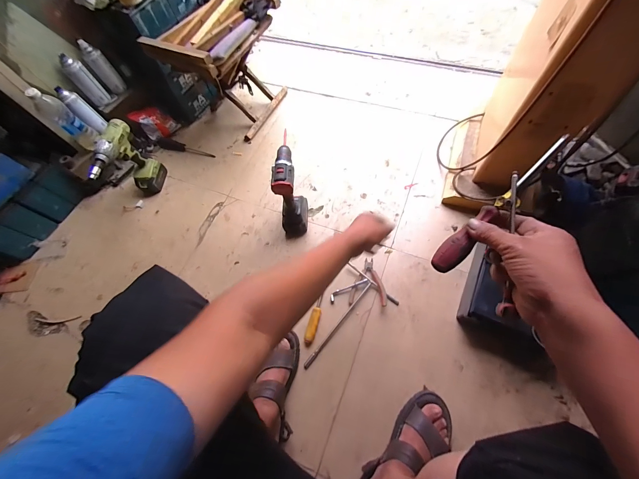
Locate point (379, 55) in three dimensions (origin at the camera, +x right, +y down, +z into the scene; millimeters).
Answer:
(285, -866, 1274)

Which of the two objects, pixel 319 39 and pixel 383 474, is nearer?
pixel 383 474

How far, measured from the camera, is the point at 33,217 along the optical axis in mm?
936

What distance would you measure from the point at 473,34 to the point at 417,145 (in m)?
0.881

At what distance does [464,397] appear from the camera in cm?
66.7

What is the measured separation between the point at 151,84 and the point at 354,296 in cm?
116.8

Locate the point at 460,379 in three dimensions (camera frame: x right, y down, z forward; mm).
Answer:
(356, 354, 681)

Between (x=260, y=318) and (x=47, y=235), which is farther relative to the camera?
(x=47, y=235)

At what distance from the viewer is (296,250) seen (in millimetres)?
878

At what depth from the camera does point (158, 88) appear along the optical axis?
109.9 cm

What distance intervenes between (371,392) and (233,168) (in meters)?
0.899

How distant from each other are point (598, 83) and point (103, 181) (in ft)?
4.978

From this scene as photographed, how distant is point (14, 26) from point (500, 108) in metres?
1.525

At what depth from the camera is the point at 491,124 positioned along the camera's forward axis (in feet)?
2.978

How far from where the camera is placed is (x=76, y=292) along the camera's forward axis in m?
0.927

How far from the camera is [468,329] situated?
0.713m

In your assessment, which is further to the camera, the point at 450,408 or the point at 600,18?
the point at 450,408

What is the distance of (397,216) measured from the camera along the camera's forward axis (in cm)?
88.7

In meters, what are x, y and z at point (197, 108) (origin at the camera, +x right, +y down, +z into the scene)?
(-0.536, -0.574, 1.185)

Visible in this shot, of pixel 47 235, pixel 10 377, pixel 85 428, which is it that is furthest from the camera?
pixel 47 235

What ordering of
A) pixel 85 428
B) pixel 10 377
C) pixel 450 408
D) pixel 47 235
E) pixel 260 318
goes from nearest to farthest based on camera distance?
pixel 85 428 < pixel 260 318 < pixel 450 408 < pixel 10 377 < pixel 47 235

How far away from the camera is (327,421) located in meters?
0.680

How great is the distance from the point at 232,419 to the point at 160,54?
1.088m
